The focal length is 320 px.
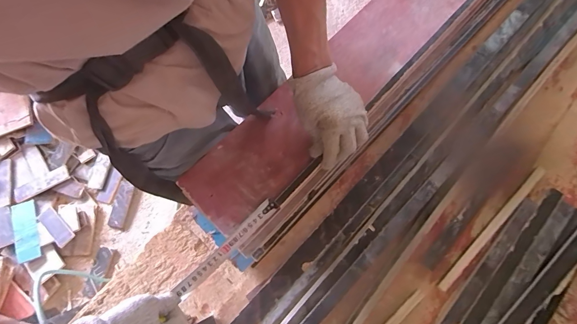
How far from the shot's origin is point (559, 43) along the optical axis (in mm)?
661

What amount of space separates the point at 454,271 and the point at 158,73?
536 millimetres

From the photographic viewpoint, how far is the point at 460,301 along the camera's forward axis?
0.514m

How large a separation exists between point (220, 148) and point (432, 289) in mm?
421

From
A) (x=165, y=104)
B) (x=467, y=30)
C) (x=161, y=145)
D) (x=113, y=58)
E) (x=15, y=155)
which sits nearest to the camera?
(x=113, y=58)

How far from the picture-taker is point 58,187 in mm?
1366

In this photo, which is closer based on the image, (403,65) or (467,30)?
(403,65)

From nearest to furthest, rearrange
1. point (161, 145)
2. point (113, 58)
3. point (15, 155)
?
point (113, 58)
point (161, 145)
point (15, 155)

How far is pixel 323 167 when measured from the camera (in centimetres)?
49.5

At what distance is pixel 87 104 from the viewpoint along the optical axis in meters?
0.320

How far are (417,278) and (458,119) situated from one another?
0.985ft

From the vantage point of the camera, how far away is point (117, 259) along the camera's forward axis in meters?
1.255

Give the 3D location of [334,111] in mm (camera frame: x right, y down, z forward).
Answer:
(63, -69, 439)

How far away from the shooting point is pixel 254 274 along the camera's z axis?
0.565 metres

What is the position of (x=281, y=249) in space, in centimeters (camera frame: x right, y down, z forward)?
(-1.3, 15.9, 58.2)

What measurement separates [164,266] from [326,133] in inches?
15.23

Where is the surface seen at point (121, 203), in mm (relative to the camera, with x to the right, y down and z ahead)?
(-692, 173, 1330)

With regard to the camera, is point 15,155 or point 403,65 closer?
point 403,65

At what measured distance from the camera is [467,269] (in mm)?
536

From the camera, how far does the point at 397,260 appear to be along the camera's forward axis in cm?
51.9

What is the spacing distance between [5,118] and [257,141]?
1.535 m

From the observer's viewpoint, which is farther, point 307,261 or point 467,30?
point 467,30

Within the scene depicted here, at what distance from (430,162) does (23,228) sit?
1524 mm
